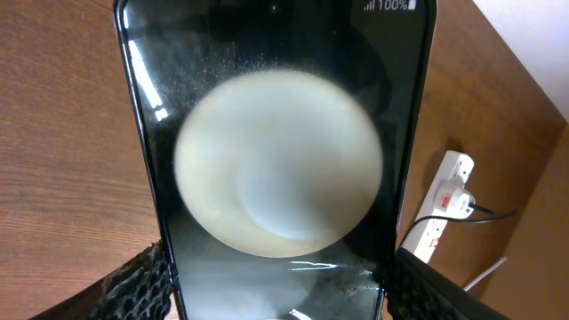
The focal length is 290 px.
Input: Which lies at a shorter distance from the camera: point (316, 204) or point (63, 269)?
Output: Point (316, 204)
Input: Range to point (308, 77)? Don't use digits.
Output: Seven centimetres
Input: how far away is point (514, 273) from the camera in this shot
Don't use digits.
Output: Seventy centimetres
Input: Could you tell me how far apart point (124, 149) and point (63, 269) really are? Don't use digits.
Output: Twelve centimetres
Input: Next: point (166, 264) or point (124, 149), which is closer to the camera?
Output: Point (166, 264)
